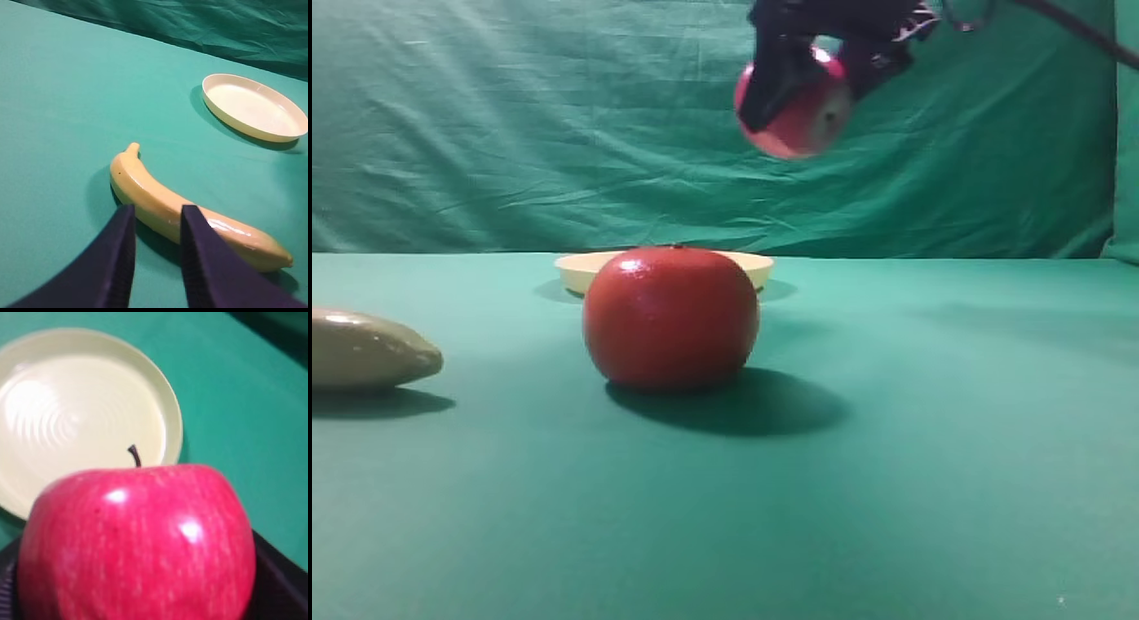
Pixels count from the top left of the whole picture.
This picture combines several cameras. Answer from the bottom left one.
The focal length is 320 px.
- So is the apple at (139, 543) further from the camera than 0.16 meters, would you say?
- no
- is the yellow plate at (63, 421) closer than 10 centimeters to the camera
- no
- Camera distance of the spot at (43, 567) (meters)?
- 0.074 meters
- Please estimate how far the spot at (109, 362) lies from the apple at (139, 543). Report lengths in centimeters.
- 26.7 centimeters
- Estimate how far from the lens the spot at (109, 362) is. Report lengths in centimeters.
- 30.7 centimeters
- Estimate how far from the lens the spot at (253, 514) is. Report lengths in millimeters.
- 280 millimeters
